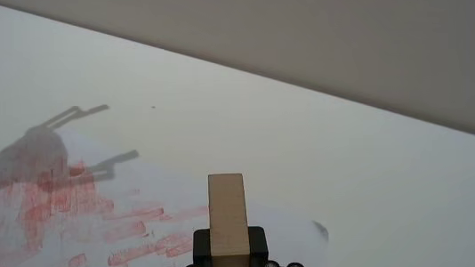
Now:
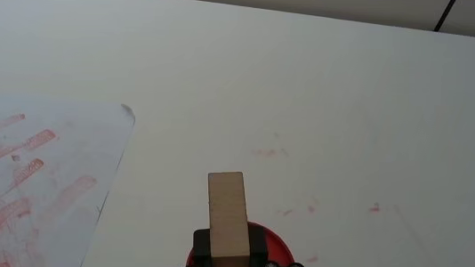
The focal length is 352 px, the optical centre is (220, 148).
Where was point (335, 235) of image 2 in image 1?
out of view
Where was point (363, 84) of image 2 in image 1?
out of view
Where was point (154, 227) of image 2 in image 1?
out of view
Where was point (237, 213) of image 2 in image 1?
moved
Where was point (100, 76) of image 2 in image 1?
[288, 181]
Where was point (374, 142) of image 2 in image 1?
out of view
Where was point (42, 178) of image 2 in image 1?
out of view
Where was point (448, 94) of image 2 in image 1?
out of view
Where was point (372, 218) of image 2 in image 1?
out of view
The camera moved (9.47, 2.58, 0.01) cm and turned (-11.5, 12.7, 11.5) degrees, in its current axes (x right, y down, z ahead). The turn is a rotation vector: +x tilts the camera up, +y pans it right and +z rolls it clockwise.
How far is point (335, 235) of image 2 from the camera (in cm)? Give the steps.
In image 1: out of view, so can't triangulate
Estimated depth ≈ 21.9 cm
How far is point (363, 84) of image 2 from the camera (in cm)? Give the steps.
In image 1: out of view, so can't triangulate
Estimated depth ≈ 29.4 cm
